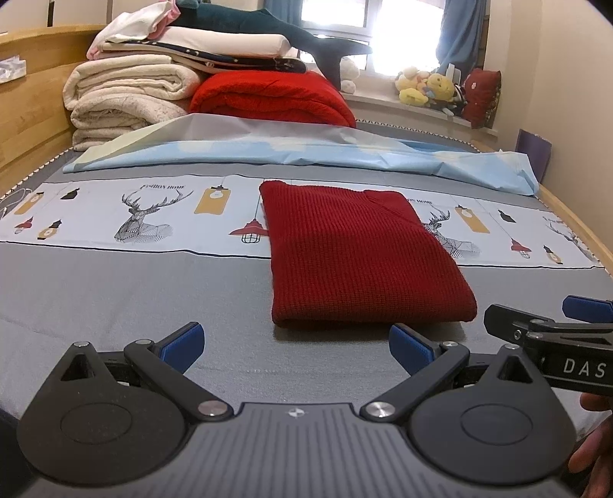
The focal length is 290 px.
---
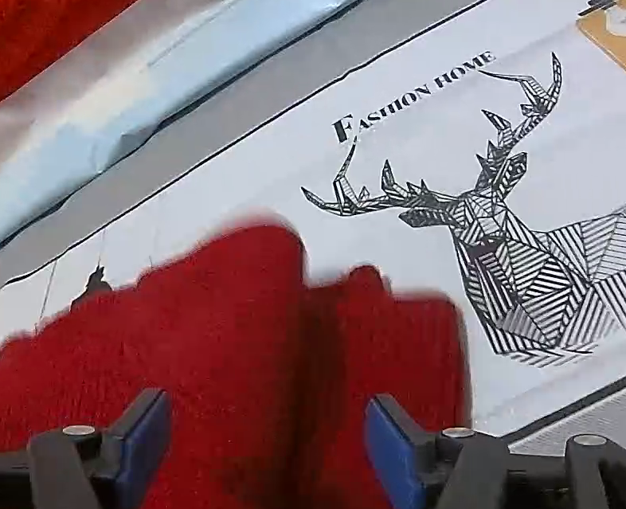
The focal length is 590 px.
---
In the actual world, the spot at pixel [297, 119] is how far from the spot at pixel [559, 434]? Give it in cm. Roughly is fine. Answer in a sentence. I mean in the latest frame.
The distance from the spot at pixel [297, 119] to the spot at pixel [559, 434] is 32 centimetres.
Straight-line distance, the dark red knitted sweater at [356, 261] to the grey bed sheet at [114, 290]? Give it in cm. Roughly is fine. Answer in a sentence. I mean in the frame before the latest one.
The dark red knitted sweater at [356, 261] and the grey bed sheet at [114, 290] sit about 35 centimetres from each other.
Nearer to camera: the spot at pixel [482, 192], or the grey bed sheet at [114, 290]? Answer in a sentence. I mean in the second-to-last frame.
Of the spot at pixel [482, 192] and the grey bed sheet at [114, 290], the shallower in depth is the grey bed sheet at [114, 290].
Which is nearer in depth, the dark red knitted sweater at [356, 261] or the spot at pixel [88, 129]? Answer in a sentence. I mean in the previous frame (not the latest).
Looking at the dark red knitted sweater at [356, 261] and the spot at pixel [88, 129], what sits nearer the lens is the dark red knitted sweater at [356, 261].
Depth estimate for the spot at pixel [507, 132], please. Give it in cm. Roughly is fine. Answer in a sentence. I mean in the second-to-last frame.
From where the picture was taken, the spot at pixel [507, 132] is about 120 centimetres away.
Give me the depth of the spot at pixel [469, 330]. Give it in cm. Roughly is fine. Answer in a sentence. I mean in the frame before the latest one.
The distance between the camera and the spot at pixel [469, 330] comes out to 35 centimetres.
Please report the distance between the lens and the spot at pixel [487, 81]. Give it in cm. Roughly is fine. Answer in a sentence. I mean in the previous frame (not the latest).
From the lens, the spot at pixel [487, 81] is about 110 centimetres away.
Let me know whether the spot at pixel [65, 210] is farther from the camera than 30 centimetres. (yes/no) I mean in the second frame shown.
Yes
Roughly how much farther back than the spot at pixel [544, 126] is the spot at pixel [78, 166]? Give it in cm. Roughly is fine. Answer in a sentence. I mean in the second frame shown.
The spot at pixel [78, 166] sits deeper in the scene than the spot at pixel [544, 126], by 30 centimetres.
